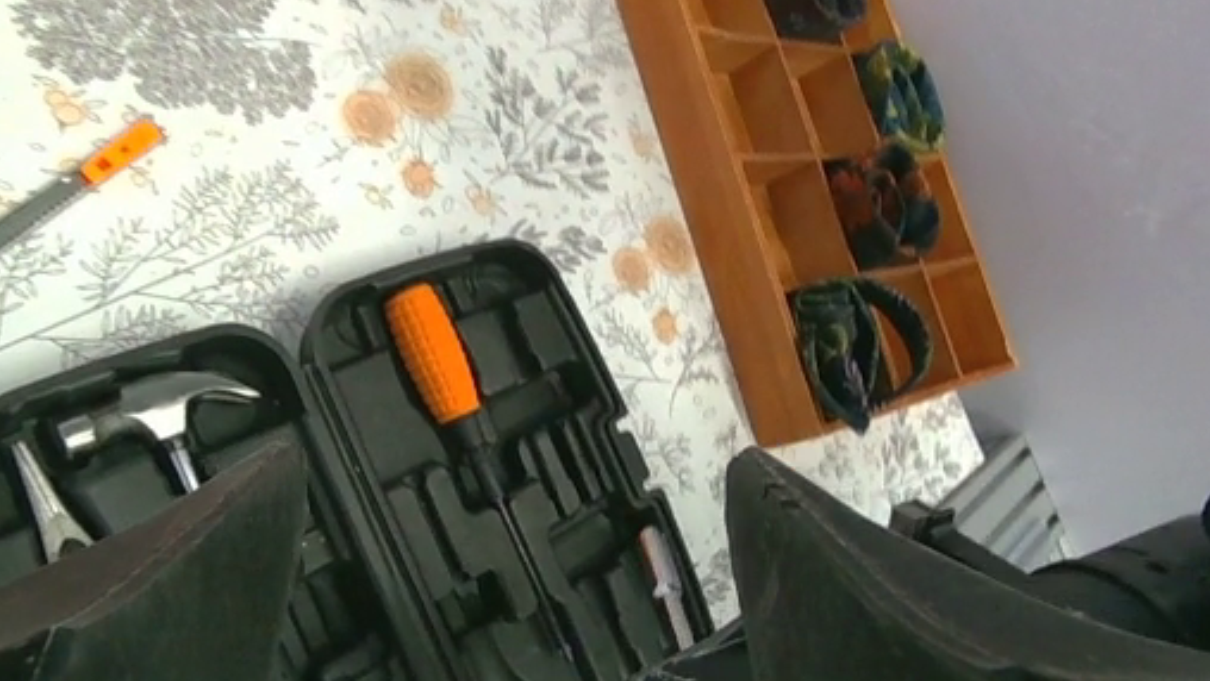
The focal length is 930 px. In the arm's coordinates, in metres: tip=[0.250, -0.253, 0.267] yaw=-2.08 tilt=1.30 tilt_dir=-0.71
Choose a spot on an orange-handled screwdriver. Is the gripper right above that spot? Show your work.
Orange-handled screwdriver: at (420, 322)
Going straight down, the gripper lands at: (120, 589)
Offset right in the image ≈ 0.103 m
Offset up in the image ≈ 0.121 m
Image right, in the arm's axes = (cos(yaw), sin(yaw)) = (cos(-2.08), sin(-2.08)) = (-0.487, -0.873)
Image up, in the arm's axes = (-sin(yaw), cos(yaw)) = (0.873, -0.487)
Move = offset right · image right + offset up · image up = 0.103 · (-0.487, -0.873) + 0.121 · (0.873, -0.487) = (0.055, -0.149) m
New position = tip + move = (0.250, -0.253) + (0.055, -0.149) = (0.305, -0.402) m
Length of the move = √(0.055² + (-0.149)²) = 0.159 m
Lined up (within 0.02 m)? 0.159 ≥ 0.02, so no
